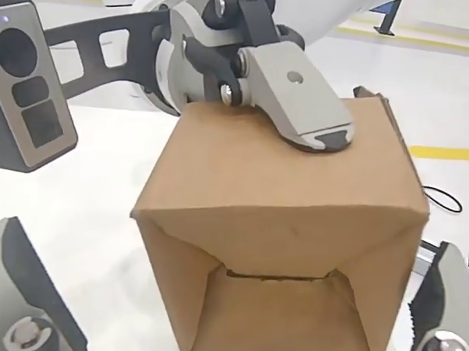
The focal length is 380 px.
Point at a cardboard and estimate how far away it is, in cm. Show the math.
Location: (283, 254)
Edge pixels: (144, 241), (421, 232)
Apparent size = √((421 − 144)² + (241 − 232)²) = 277 px
Physical size ≈ 7.9 cm
Depth = focal length × physical size / apparent size = 380 × 7.9 / 277 = 10.8 cm
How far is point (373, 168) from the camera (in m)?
0.111
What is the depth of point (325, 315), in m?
0.140
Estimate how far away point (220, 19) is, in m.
0.145
